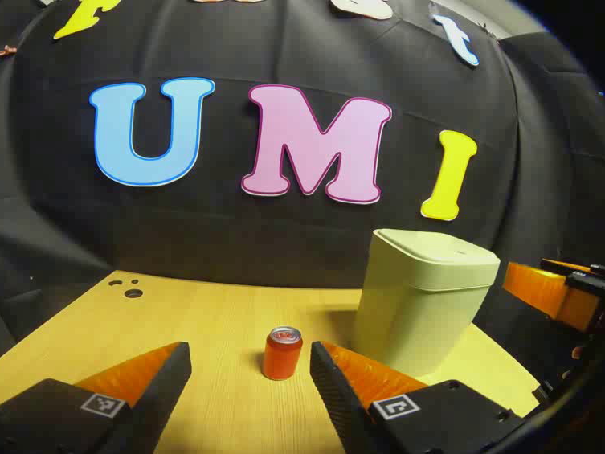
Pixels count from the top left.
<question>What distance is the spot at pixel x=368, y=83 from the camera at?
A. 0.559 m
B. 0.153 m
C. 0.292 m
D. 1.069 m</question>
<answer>A</answer>
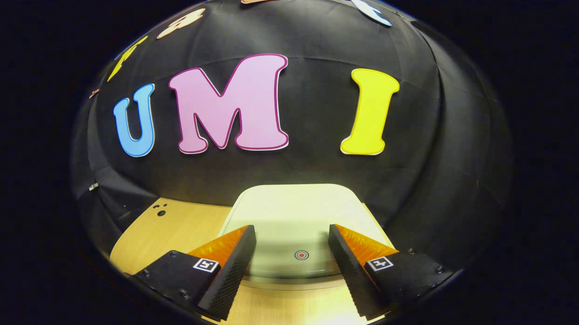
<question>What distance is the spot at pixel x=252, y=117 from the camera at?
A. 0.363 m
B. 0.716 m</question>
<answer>A</answer>
